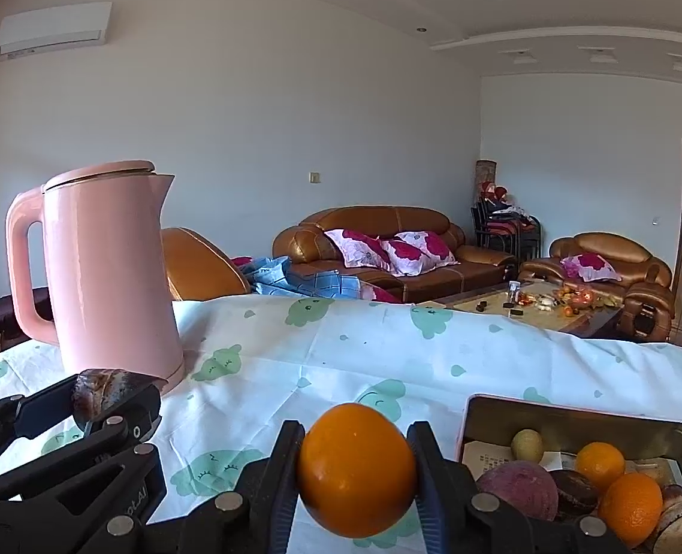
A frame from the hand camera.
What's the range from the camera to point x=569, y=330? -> Around 142.1 centimetres.
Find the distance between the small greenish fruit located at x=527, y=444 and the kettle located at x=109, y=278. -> Around 37.1 centimetres.
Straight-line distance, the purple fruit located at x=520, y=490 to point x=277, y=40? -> Around 324.1 centimetres.
